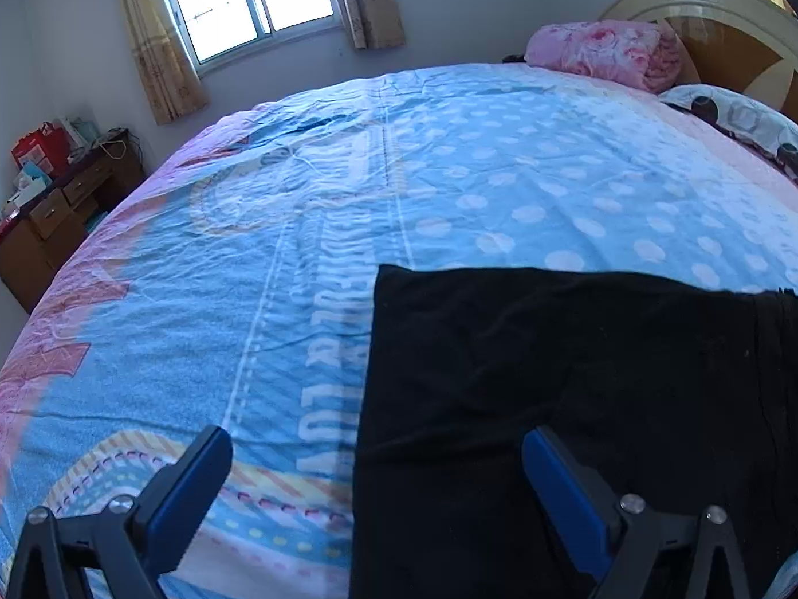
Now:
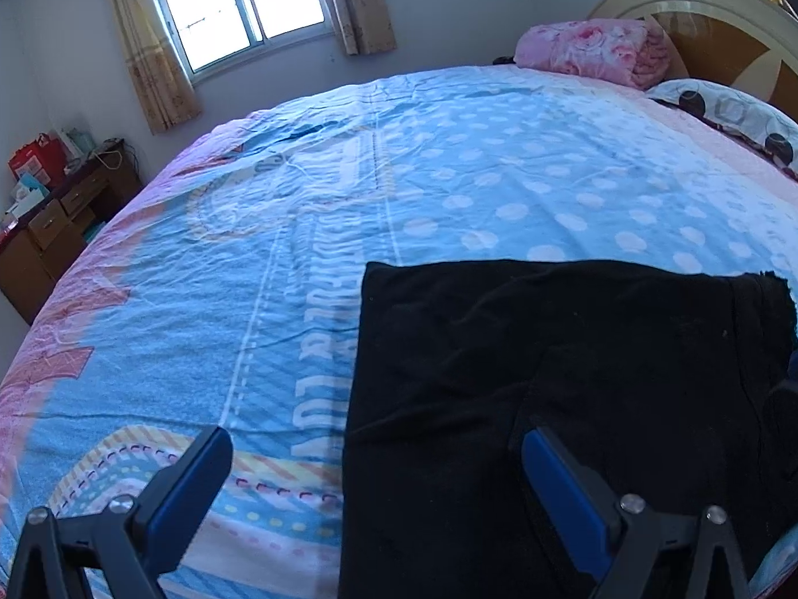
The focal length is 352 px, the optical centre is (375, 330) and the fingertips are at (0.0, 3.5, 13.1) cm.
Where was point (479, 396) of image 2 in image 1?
[503, 416]
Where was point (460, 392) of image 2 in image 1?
[483, 412]
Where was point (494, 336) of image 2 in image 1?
[518, 351]
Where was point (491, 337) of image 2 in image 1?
[515, 353]
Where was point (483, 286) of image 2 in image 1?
[506, 296]
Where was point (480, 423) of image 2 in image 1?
[506, 448]
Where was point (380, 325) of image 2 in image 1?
[395, 333]
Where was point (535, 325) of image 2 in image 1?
[561, 340]
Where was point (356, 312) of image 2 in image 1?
[367, 317]
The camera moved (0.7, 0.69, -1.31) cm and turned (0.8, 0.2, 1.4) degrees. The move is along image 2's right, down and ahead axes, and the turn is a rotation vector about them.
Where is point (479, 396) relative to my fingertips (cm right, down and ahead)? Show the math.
Match in image 1: (503, 416)
Lens distortion: too large to triangulate
Depth: about 14.3 cm
Right of the camera: about 4.4 cm
Down from the camera: about 2.8 cm
From the fingertips = (right, down, depth) - fingertips = (4.4, 2.8, 14.3) - (0.0, 3.5, 13.1) = (4.4, -0.7, 1.2) cm
Between the fingers? maybe
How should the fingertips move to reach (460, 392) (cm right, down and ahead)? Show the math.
Match in image 1: (483, 412)
Lens distortion: too large to triangulate
Depth: about 14.6 cm
Right of the camera = (x - centre x) * depth / focal length = (460 - 375) * 14.6 / 352 = 3.5 cm
Down from the camera = (y - centre y) * depth / focal length = (392 - 330) * 14.6 / 352 = 2.6 cm
From the fingertips = (right, down, depth) - fingertips = (3.5, 2.6, 14.6) - (0.0, 3.5, 13.1) = (3.5, -0.9, 1.5) cm
Between the fingers? no
